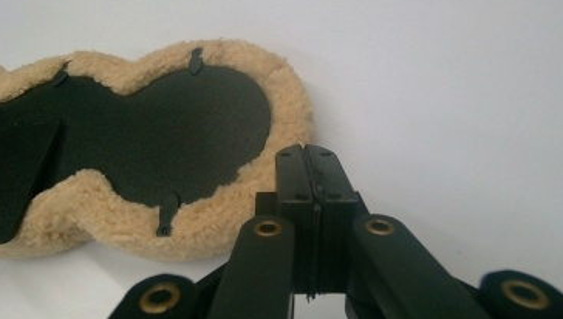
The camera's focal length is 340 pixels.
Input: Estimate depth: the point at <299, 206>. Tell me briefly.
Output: The point at <299, 206> sits about 7.7 centimetres away.
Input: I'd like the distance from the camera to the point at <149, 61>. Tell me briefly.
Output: I'd estimate 19.0 centimetres.
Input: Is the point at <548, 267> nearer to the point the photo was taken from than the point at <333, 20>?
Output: Yes.
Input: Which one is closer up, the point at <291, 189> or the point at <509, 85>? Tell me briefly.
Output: The point at <291, 189>, I think.
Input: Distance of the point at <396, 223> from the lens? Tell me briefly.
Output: I'd say 7.3 centimetres.
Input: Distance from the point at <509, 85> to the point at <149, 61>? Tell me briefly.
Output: About 20.7 centimetres.
